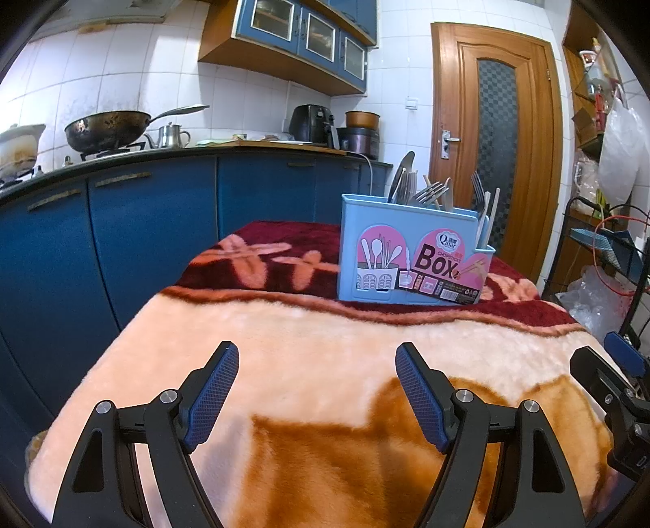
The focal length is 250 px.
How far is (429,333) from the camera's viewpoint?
21.4cm

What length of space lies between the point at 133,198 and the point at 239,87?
98.1cm

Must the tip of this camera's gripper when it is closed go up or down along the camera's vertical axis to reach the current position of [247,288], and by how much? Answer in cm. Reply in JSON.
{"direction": "up", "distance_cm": 2.3}

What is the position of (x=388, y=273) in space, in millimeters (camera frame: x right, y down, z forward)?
(71, -5, 254)

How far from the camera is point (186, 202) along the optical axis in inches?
23.63

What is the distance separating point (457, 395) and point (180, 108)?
0.945 meters

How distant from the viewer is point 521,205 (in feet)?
3.487

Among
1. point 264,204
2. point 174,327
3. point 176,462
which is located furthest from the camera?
point 264,204

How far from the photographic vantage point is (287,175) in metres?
0.871

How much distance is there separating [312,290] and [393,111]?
1.637 meters

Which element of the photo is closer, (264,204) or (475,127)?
(264,204)

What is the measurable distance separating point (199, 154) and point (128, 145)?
1.094ft

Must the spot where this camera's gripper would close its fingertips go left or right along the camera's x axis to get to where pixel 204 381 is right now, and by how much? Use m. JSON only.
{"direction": "left", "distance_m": 0.042}

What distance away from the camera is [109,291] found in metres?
0.477

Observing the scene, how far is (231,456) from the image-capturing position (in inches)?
4.18

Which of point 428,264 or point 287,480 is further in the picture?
point 428,264

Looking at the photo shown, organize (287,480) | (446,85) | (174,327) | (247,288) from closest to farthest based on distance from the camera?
(287,480)
(174,327)
(247,288)
(446,85)

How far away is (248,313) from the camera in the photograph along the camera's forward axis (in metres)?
0.229

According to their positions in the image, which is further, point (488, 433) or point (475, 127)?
point (475, 127)

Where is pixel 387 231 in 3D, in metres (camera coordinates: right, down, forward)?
(0.066, -0.046, 0.236)

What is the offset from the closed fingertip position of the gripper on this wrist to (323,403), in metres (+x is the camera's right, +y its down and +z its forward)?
(0.002, 0.046, 0.016)

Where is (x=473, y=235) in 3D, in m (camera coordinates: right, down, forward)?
(0.168, -0.046, 0.234)

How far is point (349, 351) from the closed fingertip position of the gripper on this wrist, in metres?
0.071

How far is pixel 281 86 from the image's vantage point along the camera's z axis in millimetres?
1201

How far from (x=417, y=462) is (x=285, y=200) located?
91.4 centimetres

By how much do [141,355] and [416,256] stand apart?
0.274 meters

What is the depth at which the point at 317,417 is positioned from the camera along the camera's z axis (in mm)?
137
